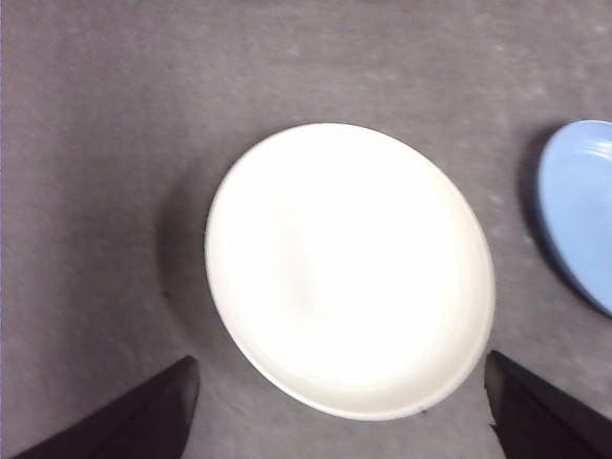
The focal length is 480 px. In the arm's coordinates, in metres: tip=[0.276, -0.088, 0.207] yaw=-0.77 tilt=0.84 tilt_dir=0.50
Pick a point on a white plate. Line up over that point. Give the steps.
White plate: pixel (349, 268)
Where the gripper would land: (250, 429)
Error right in the picture: about 0.062 m
Error up in the picture: about 0.110 m
Picture right, in the arm's axes = (cos(yaw), sin(yaw)) = (cos(-0.77), sin(-0.77)) = (0.718, -0.696)
Picture up, in the arm's axes = (-sin(yaw), cos(yaw)) = (0.696, 0.718)
Move = error right * picture right + error up * picture up = 0.062 * (0.718, -0.696) + 0.110 * (0.696, 0.718) = (0.121, 0.036) m
New position = tip + move = (0.276, -0.088) + (0.121, 0.036) = (0.397, -0.052) m
Distance to move = sqrt(0.121^2 + 0.036^2) = 0.126 m
Already lined up (within 0.02 m)? 0.126 >= 0.02, so no
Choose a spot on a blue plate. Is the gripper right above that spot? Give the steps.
Blue plate: pixel (610, 222)
Where the gripper would land: (250, 429)
Error right in the picture: about 0.320 m
Error up in the picture: about 0.187 m
Picture right, in the arm's axes = (cos(yaw), sin(yaw)) = (cos(-0.77), sin(-0.77)) = (0.718, -0.696)
Picture up, in the arm's axes = (-sin(yaw), cos(yaw)) = (0.696, 0.718)
Move = error right * picture right + error up * picture up = 0.320 * (0.718, -0.696) + 0.187 * (0.696, 0.718) = (0.360, -0.088) m
New position = tip + move = (0.276, -0.088) + (0.360, -0.088) = (0.636, -0.176) m
Distance to move = sqrt(0.360^2 + (-0.088)^2) = 0.371 m
Lined up (within 0.02 m)? 0.371 >= 0.02, so no
